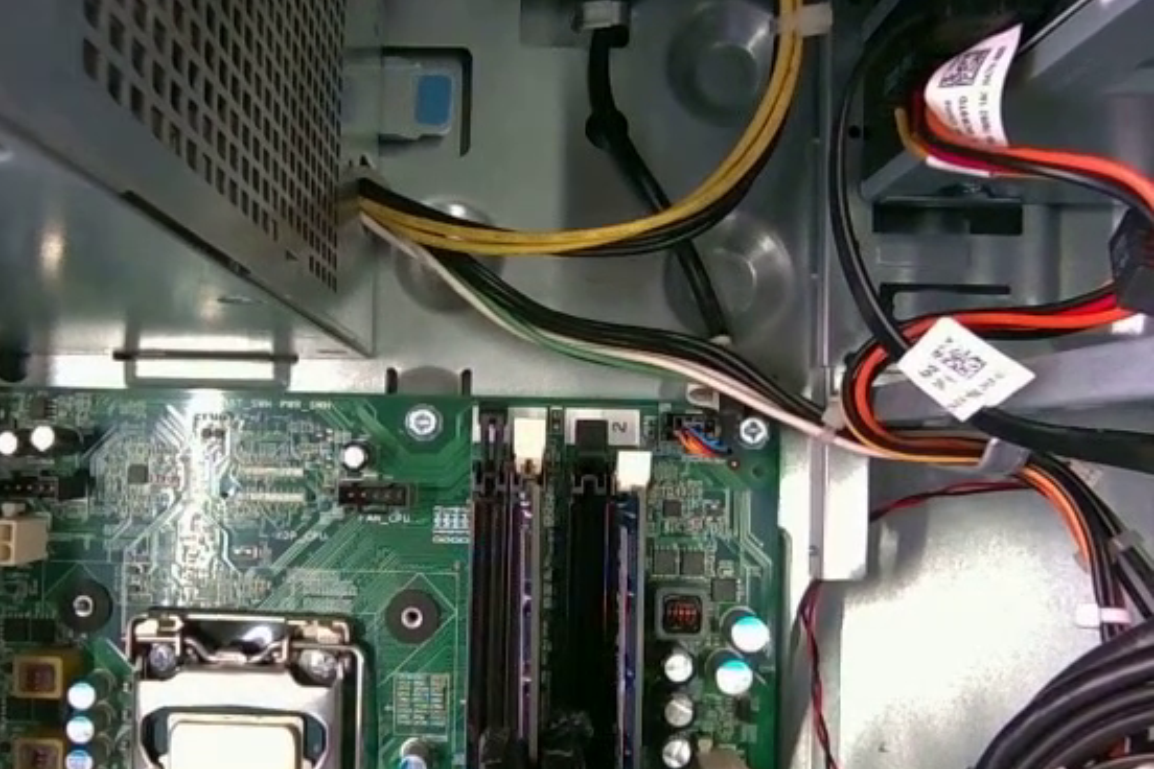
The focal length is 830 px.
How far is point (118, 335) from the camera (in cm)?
16.5
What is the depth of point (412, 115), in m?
0.197
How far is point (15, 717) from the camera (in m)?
0.186
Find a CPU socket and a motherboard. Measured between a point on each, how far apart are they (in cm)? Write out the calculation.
CPU socket: pixel (249, 701), depth ~ 18.0 cm
Motherboard: pixel (143, 636), depth ~ 18.3 cm
Gap across the image ~ 2.8 cm
Depth gap = 18.3 - 18.0 = 0.3 cm
Total distance = sqrt(gap across the image**2 + depth gap**2) = sqrt(2.8**2 + 0.3**2) = 2.8 cm
